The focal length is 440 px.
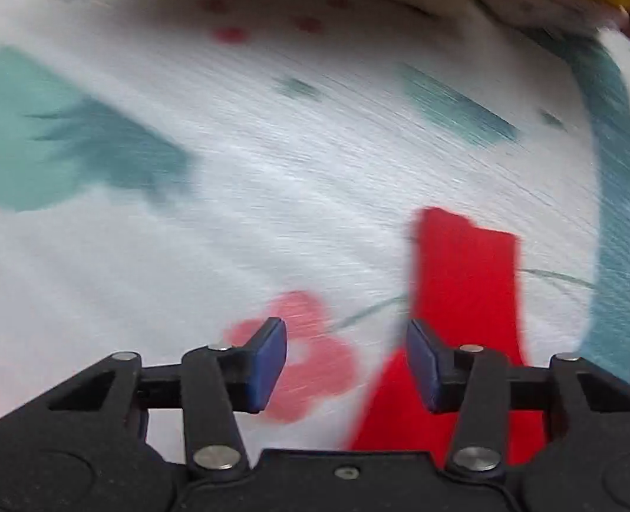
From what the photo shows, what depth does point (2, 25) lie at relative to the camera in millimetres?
218

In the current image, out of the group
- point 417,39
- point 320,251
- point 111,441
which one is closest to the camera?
point 111,441

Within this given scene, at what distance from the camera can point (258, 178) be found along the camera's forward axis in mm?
202

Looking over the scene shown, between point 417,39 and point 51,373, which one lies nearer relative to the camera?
point 51,373

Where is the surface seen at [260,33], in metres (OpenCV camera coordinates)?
(-0.037, -0.142, 0.255)

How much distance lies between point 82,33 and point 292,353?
0.771 ft

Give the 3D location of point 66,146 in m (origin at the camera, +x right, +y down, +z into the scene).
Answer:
(-0.124, -0.052, 0.188)

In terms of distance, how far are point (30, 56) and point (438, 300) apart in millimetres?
273

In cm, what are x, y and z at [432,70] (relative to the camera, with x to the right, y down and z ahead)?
(8.0, -12.7, 27.5)

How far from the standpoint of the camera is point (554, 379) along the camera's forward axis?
0.083m

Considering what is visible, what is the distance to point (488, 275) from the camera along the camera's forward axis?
0.202 metres

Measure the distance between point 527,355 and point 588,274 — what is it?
76mm

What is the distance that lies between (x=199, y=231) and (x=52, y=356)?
3.22 inches

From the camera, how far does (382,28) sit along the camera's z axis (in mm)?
287

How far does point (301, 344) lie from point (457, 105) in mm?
187

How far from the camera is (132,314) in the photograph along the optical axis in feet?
0.526

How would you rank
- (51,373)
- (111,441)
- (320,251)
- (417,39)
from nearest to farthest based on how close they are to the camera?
1. (111,441)
2. (51,373)
3. (320,251)
4. (417,39)

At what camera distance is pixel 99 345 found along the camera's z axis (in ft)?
0.499

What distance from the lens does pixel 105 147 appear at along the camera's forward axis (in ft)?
0.631

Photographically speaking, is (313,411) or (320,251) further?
(320,251)

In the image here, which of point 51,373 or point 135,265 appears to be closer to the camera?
point 51,373

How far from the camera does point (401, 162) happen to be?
226 millimetres

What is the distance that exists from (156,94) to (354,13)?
166 millimetres
